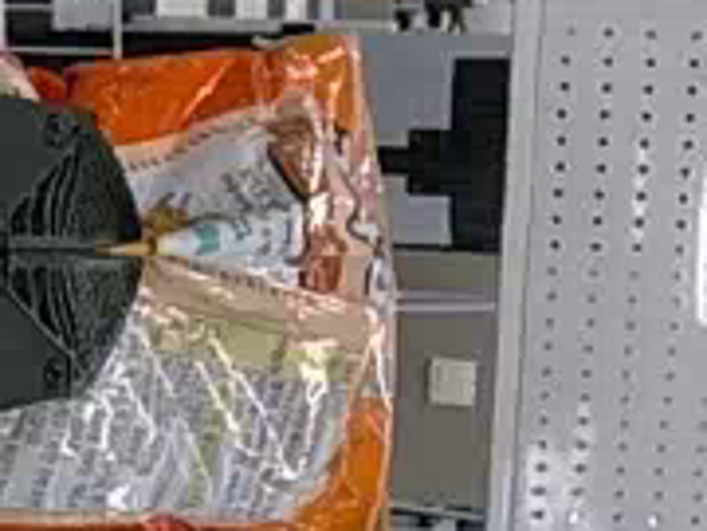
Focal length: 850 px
the spot at pixel [591, 411] depth - 555 mm
more distant of the spot at pixel [434, 96] / the spot at pixel [595, 418] - The spot at pixel [434, 96]
the spot at pixel [626, 80] depth from viewpoint - 496 mm
distant one of the spot at pixel [661, 458], the spot at pixel [382, 104] - The spot at pixel [382, 104]
the spot at pixel [646, 210] to the spot at pixel [626, 80] straight line - 82 mm
the spot at pixel [646, 210] camera depth - 518 mm
spatial distance the spot at pixel [434, 96] to the spot at pixel [382, 104] - 136 mm
